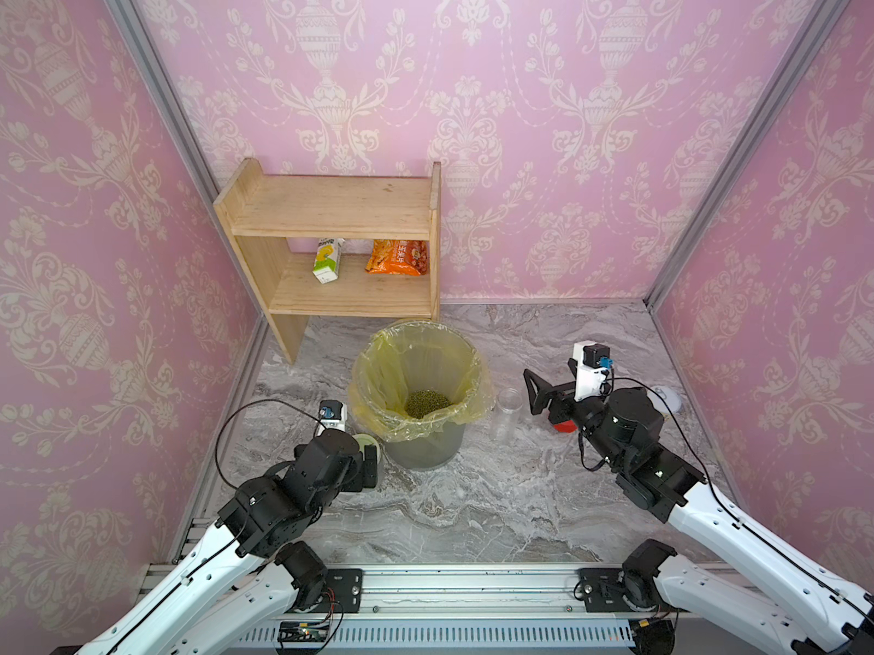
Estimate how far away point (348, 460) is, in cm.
54.2
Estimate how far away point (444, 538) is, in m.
0.816
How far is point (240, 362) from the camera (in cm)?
114.6
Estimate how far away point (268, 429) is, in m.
0.967
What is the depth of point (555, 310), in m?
1.216
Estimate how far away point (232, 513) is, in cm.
47.9
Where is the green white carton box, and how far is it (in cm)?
(326, 268), 94.2 cm
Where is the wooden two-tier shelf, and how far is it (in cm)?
(282, 283), 97.9 cm
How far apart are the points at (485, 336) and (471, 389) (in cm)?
44.5
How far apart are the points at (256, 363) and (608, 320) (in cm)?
101.2
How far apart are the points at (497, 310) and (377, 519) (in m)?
0.667
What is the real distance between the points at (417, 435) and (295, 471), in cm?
20.8
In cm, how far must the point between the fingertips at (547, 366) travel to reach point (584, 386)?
11.0
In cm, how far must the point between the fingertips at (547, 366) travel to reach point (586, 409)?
12.3
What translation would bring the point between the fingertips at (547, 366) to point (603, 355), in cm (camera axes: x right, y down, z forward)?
4.7, -2.5, -13.2
